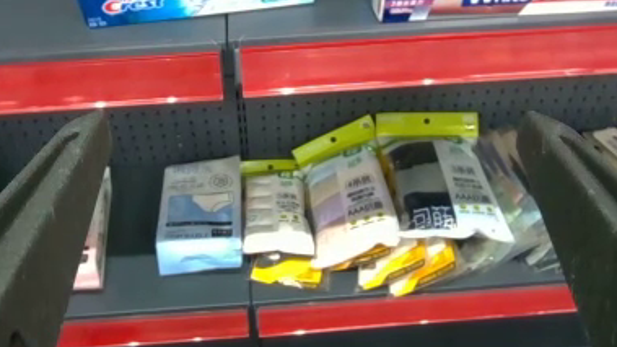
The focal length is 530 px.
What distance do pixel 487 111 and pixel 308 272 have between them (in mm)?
410

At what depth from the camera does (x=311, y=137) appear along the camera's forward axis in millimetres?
895

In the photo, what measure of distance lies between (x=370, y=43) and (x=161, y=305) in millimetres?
476

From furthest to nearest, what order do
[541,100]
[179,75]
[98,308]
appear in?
1. [541,100]
2. [98,308]
3. [179,75]

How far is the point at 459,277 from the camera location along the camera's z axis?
0.78 m

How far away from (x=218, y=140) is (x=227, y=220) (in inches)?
6.44

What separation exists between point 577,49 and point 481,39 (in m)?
0.09

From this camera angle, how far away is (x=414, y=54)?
0.44 metres

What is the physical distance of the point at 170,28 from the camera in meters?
0.44

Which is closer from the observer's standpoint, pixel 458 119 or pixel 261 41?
pixel 261 41

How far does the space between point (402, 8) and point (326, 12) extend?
64 millimetres

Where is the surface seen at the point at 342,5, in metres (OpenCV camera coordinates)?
(0.029, -0.146, 0.465)

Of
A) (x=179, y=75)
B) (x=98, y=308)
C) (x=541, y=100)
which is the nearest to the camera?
(x=179, y=75)

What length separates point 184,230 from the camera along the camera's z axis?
75.7 cm

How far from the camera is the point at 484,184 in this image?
0.79m

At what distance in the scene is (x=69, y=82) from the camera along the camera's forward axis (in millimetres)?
411

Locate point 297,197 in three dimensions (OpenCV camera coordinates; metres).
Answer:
(-0.018, 0.036, 0.834)

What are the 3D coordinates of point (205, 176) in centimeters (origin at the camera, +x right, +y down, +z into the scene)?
(-15.8, 0.4, 82.4)

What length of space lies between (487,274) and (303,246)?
263 mm

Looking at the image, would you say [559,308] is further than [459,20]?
Yes

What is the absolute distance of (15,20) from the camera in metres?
0.45

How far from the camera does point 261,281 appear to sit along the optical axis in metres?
0.76
